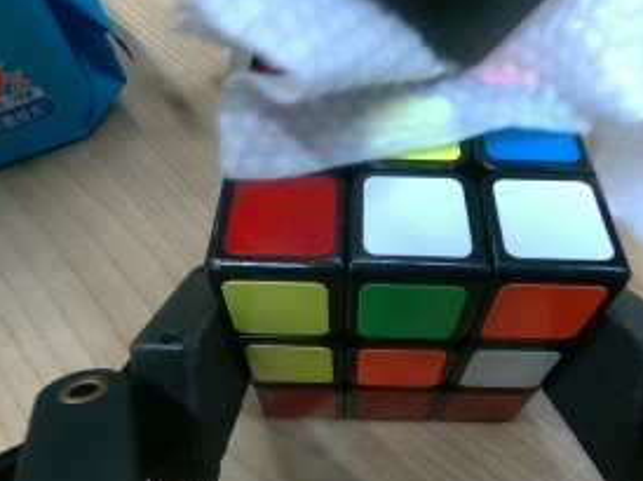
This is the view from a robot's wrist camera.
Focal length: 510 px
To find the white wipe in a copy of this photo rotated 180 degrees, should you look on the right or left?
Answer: left
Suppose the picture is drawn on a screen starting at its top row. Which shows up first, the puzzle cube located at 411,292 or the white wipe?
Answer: the white wipe
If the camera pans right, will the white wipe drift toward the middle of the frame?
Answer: yes
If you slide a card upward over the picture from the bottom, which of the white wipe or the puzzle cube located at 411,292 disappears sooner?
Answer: the puzzle cube
